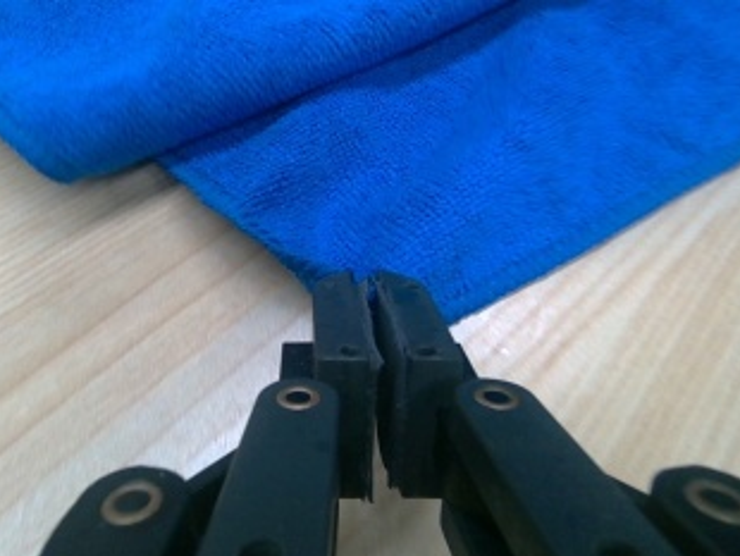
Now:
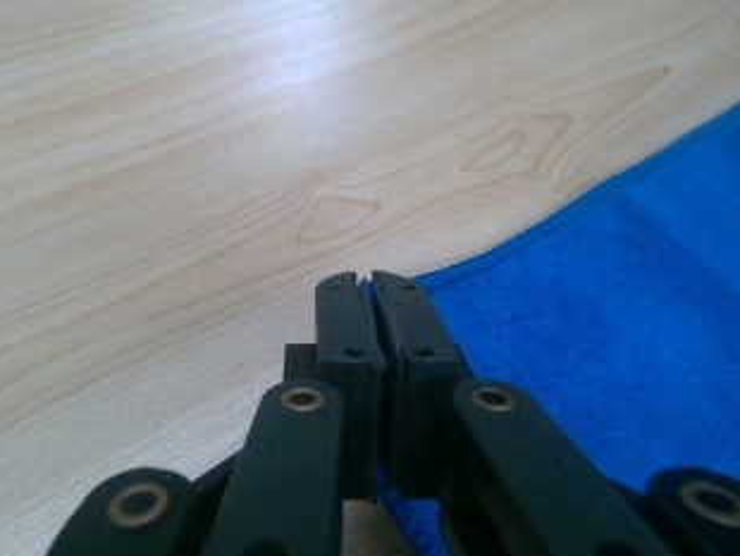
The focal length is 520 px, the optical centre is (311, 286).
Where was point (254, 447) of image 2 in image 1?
on the gripper
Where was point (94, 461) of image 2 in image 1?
out of view
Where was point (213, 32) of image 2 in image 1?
out of view
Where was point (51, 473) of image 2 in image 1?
out of view
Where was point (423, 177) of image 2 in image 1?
out of view
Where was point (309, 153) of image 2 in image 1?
out of view
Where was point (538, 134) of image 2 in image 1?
out of view
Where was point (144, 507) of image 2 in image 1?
on the gripper
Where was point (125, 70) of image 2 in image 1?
out of view
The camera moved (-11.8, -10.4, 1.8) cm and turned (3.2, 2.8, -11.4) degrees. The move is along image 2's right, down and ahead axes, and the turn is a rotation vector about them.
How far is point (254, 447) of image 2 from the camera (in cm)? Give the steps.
In image 1: it moves with the camera, so can't triangulate
Depth by eye ≈ 6.3 cm
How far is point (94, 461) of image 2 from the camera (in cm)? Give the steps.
In image 1: out of view, so can't triangulate
Depth by eye ≈ 12.3 cm
